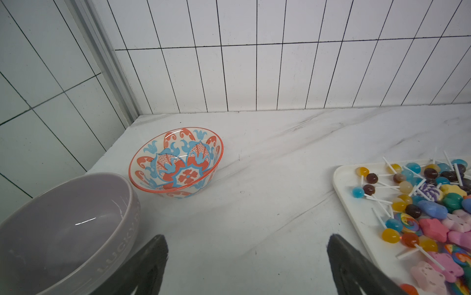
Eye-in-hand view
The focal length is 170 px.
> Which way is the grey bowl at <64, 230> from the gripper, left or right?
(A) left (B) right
(A)
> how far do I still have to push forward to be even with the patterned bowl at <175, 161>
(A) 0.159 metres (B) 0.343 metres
(A)
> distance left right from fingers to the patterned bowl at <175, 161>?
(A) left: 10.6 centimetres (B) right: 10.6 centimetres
(A)
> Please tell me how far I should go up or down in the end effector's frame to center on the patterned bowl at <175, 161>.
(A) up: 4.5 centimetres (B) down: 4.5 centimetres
(B)
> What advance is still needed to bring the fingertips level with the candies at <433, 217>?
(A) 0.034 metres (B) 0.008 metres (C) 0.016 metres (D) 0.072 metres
(D)
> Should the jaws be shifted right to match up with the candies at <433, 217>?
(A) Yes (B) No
(A)
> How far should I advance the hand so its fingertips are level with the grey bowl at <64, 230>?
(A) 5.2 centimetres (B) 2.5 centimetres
(A)
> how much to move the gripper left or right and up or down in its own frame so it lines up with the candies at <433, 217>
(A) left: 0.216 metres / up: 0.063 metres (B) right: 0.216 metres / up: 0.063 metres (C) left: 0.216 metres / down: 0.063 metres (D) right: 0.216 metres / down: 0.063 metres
(D)
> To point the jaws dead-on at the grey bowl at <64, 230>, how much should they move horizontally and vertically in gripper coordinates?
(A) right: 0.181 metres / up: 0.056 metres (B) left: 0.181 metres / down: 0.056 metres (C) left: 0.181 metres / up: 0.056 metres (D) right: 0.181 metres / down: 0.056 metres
(B)
